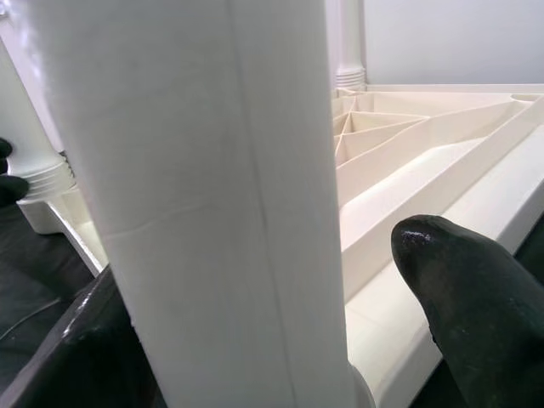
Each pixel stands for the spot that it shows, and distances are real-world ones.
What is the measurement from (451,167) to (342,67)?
0.401m

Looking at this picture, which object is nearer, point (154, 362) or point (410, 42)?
point (154, 362)

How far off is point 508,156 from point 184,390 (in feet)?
0.972

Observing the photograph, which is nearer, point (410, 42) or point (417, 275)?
point (417, 275)

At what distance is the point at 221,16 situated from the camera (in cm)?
5.0

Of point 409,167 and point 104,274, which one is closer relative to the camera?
point 104,274

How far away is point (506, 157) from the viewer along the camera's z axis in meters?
0.270

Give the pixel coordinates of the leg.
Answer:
(212, 195)

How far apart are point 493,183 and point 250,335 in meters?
0.238

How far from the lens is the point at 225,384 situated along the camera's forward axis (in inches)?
2.41

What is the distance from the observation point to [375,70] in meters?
0.548

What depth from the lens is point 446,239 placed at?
80mm

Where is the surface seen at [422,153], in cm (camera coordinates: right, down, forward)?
(14.4, -4.5, 33.4)

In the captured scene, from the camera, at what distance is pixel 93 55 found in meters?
0.047

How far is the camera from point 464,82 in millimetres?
478

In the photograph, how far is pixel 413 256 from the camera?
0.282 ft

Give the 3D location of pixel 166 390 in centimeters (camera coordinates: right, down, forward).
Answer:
(-2.0, 3.5, 6.3)
